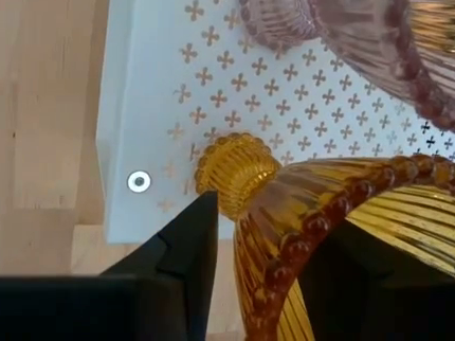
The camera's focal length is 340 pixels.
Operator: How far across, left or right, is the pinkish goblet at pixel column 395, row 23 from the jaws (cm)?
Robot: 1.9 centimeters right.
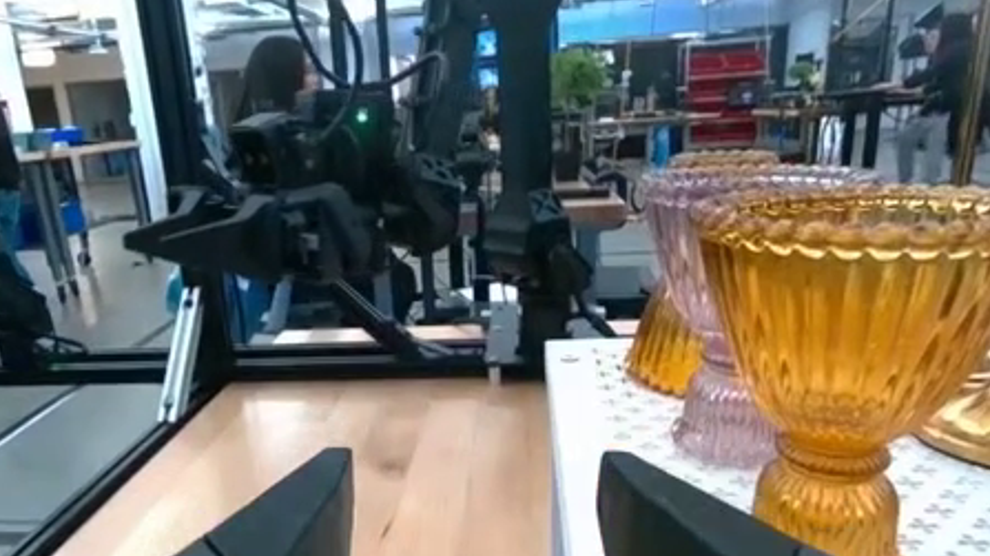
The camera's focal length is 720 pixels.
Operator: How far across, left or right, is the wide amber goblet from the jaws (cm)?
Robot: 7.9 centimeters right.
